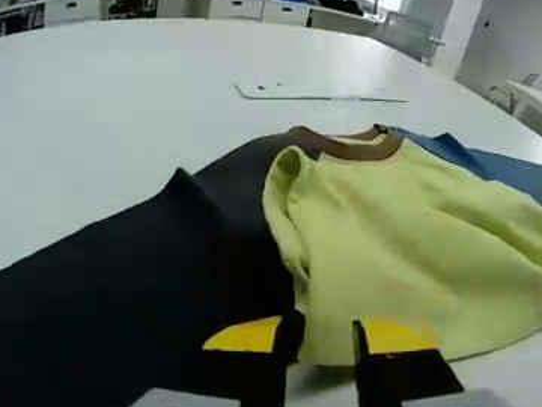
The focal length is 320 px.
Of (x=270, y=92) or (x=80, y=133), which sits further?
(x=270, y=92)

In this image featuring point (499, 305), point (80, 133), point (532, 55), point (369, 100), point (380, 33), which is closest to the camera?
point (499, 305)

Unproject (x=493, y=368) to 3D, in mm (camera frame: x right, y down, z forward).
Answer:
(125, 101, 134)

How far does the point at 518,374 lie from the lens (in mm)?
129

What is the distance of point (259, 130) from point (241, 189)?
0.341ft

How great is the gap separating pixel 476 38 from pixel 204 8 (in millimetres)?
4387

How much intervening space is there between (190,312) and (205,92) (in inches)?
11.18

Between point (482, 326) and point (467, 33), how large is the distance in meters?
4.884

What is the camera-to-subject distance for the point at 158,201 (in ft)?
0.664

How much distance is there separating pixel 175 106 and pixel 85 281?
0.227 m

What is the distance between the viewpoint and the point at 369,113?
398 mm

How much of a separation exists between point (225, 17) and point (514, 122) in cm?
198.2

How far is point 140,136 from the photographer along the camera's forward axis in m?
0.265

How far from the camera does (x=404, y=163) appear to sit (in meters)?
0.291

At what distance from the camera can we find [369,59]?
700 millimetres

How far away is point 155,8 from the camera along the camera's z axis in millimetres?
3693

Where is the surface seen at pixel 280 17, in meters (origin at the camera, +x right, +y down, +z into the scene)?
(0.035, -1.384, 2.093)

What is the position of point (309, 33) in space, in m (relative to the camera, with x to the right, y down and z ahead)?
(0.100, -0.492, 0.828)

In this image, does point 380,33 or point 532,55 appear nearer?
point 380,33

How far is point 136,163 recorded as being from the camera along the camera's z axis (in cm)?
23.4

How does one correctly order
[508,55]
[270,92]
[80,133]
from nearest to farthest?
[80,133]
[270,92]
[508,55]

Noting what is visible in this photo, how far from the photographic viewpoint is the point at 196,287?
0.519 feet
